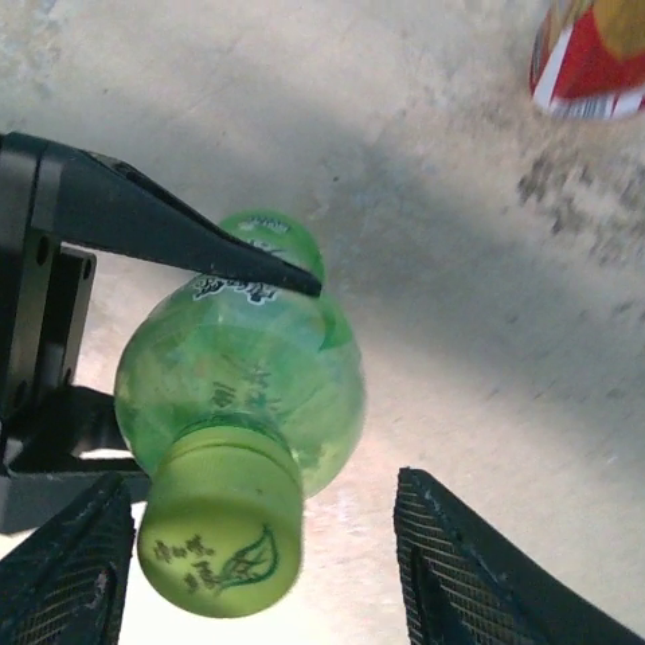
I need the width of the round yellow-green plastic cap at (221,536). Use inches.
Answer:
About 1 in across.
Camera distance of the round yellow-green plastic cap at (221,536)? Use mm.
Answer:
Close to 86 mm.
